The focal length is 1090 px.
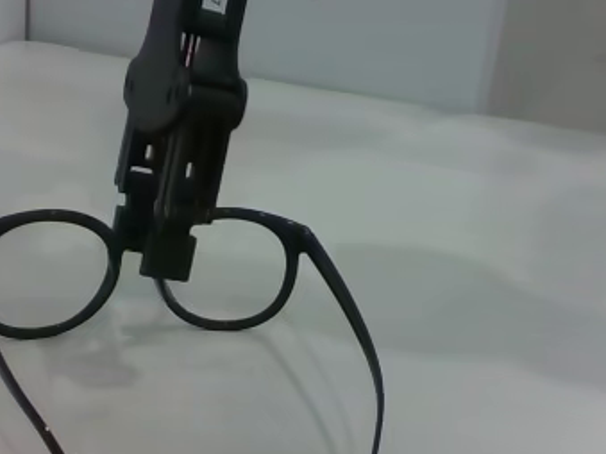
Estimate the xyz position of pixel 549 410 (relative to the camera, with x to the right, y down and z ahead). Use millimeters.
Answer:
(97, 73, 437)

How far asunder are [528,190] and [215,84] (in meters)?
0.349

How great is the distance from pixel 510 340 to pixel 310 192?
7.64 inches

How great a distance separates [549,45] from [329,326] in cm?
142.0

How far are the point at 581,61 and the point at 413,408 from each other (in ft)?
4.885

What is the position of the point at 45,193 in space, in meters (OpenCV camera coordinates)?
(-0.143, -0.018, 0.597)

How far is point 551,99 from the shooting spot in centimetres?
184.4

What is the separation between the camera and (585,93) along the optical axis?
1.837 m

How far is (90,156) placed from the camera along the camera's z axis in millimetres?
664

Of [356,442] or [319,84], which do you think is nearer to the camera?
[356,442]

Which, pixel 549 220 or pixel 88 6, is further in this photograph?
pixel 88 6

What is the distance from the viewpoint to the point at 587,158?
30.55 inches

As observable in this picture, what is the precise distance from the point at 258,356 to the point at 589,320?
16.9cm

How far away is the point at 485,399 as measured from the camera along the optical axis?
0.439 m

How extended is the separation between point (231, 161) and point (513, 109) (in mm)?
1242

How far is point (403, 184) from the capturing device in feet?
2.241

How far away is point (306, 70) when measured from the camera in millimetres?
880

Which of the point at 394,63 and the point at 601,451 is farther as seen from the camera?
the point at 394,63

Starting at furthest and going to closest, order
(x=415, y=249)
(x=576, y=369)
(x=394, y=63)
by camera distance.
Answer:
(x=394, y=63) → (x=415, y=249) → (x=576, y=369)

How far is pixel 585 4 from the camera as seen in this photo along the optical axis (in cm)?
178.2

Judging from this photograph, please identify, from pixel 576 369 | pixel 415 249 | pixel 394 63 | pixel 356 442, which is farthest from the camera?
pixel 394 63

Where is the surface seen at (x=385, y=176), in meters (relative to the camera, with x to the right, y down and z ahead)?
(0.052, -0.032, 0.695)

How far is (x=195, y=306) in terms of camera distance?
48.7 centimetres
